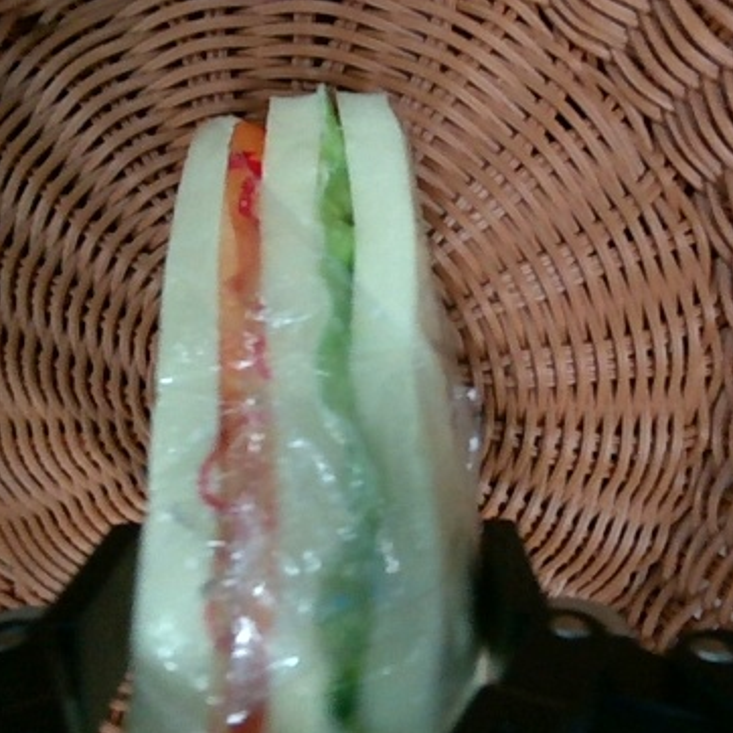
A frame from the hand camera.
What's the fingertip-to-target distance if the target is the sandwich at (302, 472) in millimetres? 43
